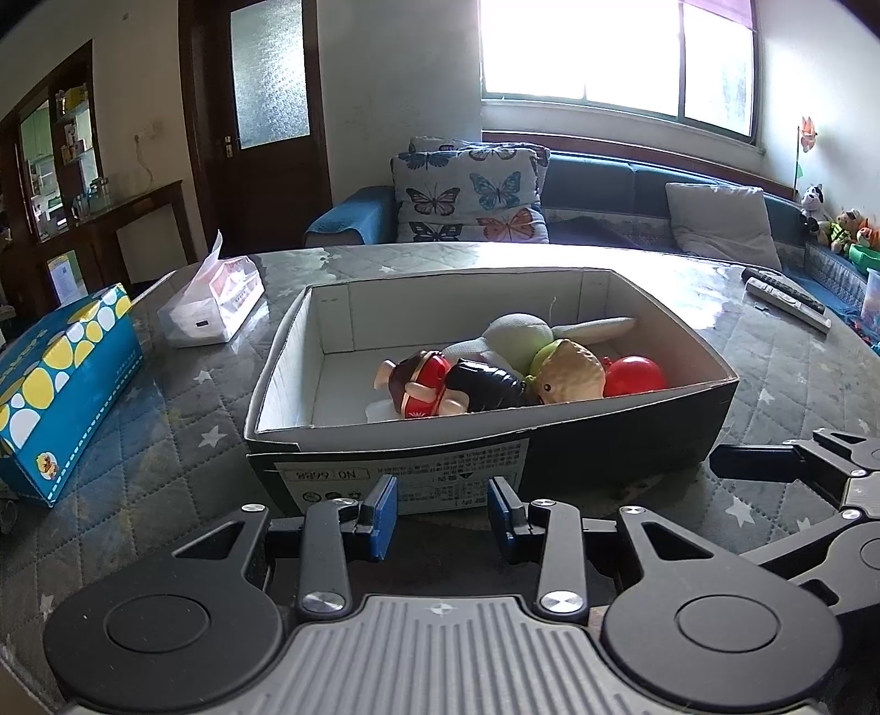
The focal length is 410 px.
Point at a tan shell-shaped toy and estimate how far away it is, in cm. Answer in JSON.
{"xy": [570, 372], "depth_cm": 22.3}
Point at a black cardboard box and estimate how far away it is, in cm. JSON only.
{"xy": [622, 440], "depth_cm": 20.4}
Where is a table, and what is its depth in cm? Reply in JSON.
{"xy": [182, 418], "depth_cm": 29.9}
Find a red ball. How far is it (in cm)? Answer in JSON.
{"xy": [633, 374], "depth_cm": 25.1}
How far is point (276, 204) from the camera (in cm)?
209.1
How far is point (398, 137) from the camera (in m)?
1.718
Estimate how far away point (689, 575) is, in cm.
6.1
